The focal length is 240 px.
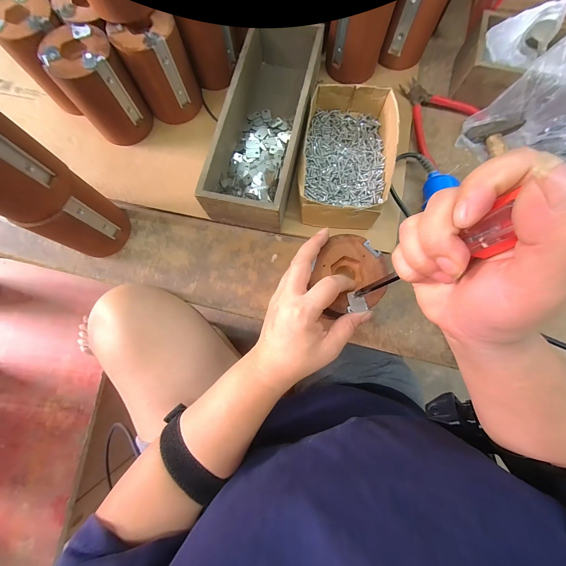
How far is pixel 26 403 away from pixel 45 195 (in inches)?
21.28

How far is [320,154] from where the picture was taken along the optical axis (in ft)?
1.10

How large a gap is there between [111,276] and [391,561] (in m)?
0.39

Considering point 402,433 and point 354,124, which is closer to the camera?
point 402,433

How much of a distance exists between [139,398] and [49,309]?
484mm

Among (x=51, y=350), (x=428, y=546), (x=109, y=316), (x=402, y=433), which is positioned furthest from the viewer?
(x=51, y=350)

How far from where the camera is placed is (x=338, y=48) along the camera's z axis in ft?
1.14

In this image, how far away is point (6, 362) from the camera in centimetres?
54.3

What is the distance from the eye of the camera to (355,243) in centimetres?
24.0

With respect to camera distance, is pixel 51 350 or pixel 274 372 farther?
pixel 51 350

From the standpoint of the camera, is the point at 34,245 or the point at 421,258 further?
the point at 34,245

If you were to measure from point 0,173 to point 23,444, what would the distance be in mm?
603

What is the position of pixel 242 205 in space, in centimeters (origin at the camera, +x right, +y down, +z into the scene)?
(-4.7, -9.0, 28.1)

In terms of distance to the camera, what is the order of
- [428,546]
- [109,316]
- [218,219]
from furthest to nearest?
[218,219] → [109,316] → [428,546]

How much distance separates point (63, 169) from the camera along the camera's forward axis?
257 mm

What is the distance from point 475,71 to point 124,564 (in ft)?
2.03

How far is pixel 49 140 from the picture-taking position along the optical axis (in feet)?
1.21

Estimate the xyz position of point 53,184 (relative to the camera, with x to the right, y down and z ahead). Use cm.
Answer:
(-22.7, -9.8, 24.2)

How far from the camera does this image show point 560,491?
164 millimetres

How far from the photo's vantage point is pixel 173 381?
10.57 inches

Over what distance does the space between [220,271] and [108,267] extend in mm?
159

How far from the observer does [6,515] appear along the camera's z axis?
0.49 meters

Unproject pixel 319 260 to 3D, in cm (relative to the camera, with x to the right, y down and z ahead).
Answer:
(3.5, -2.2, 23.9)
